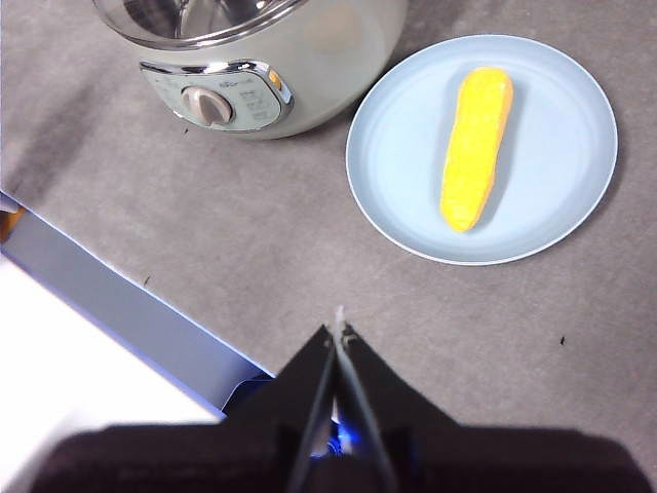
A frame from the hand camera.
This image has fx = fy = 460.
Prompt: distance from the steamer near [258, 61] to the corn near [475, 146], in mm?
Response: 169 millimeters

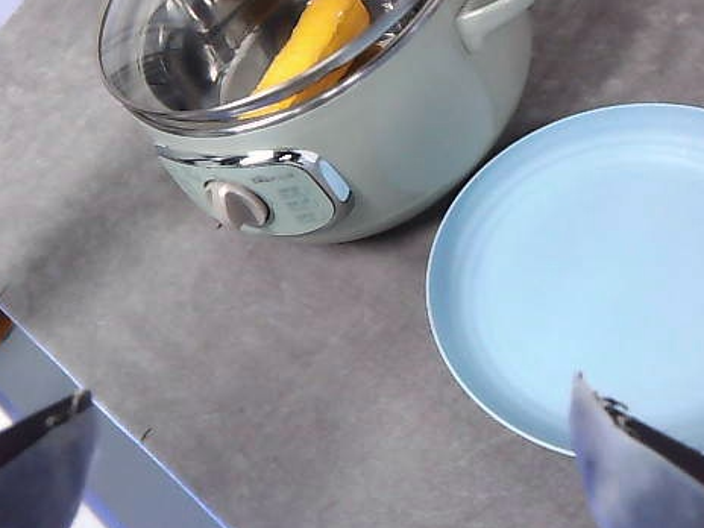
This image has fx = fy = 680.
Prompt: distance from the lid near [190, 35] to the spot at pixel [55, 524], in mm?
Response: 414 millimeters

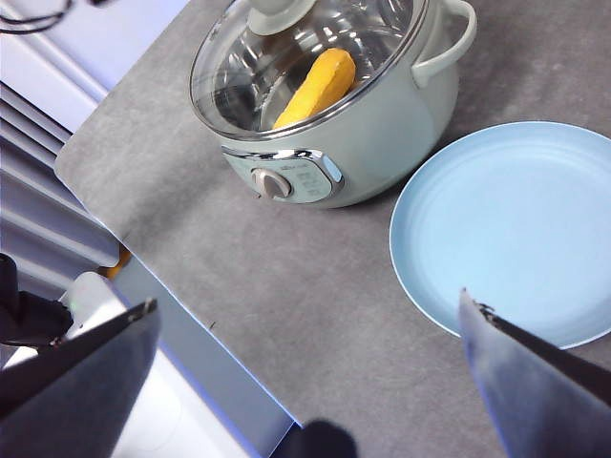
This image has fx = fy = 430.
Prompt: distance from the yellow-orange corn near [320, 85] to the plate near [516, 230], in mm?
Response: 226 millimeters

